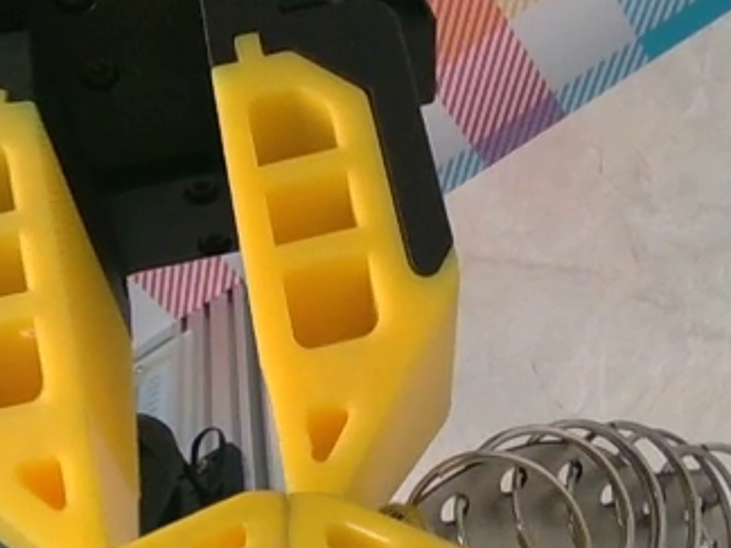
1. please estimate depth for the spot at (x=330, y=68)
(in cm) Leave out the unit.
12.1
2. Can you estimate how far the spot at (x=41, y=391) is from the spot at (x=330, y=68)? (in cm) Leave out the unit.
5.7
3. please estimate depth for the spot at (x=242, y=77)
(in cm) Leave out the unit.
11.9
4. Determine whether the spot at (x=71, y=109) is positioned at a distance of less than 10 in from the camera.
Yes
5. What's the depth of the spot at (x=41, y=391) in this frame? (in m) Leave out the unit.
0.105
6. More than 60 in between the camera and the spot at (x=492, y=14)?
No
